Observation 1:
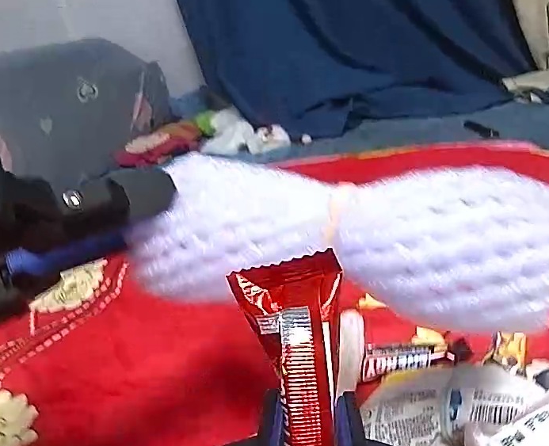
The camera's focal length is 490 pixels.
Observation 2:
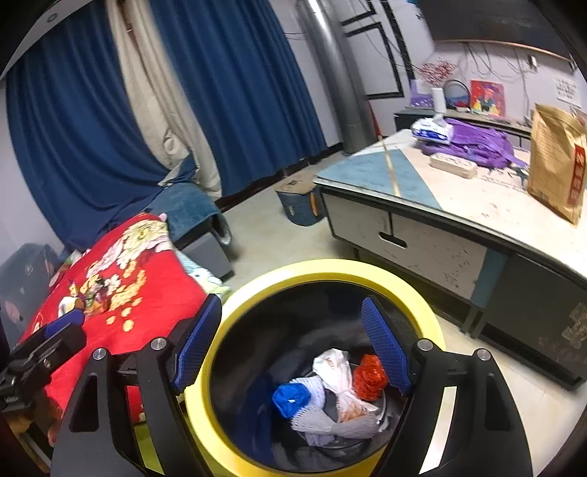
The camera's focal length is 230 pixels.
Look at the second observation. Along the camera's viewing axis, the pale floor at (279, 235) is 54.0 in out.
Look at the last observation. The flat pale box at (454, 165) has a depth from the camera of 19.7 in.
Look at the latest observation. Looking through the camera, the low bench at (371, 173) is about 26.6 in away.
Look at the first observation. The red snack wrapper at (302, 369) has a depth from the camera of 4.3 in.
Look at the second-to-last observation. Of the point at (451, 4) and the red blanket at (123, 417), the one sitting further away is the point at (451, 4).
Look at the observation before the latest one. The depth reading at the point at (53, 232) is 4.8 in.
